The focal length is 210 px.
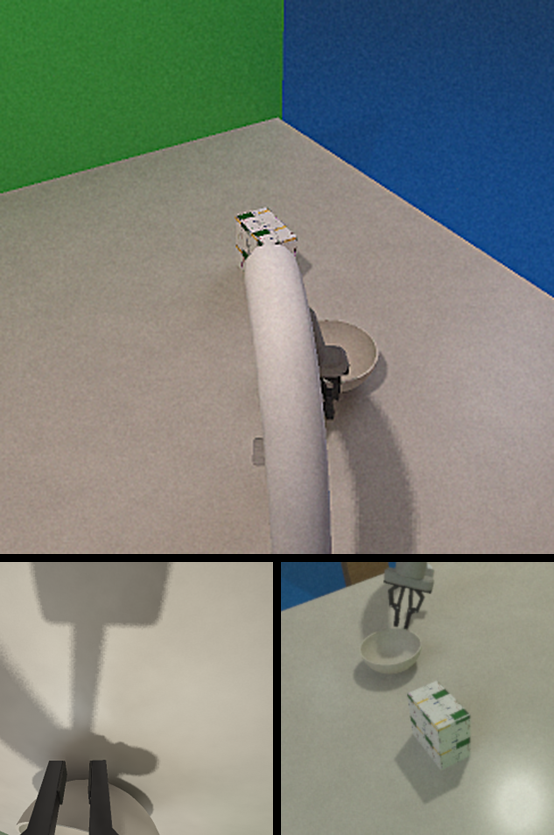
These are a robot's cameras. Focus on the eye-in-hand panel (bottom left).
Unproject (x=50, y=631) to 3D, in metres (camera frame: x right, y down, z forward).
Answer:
(-0.042, -0.032, 0.094)

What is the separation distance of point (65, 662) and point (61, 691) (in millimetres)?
23

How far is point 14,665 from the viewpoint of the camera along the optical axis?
0.361 feet

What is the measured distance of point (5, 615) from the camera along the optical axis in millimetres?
89

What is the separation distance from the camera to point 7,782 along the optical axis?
0.782ft

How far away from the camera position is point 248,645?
0.093m

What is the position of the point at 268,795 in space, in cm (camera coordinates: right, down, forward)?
(9.3, 7.0, 17.6)

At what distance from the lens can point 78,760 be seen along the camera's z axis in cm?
17.7

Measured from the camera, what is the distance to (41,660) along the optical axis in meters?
0.106

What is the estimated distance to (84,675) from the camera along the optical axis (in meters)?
0.111

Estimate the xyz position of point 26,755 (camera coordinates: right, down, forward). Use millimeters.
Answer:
(-104, 54, 184)

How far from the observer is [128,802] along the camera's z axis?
0.172 m

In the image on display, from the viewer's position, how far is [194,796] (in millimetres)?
193
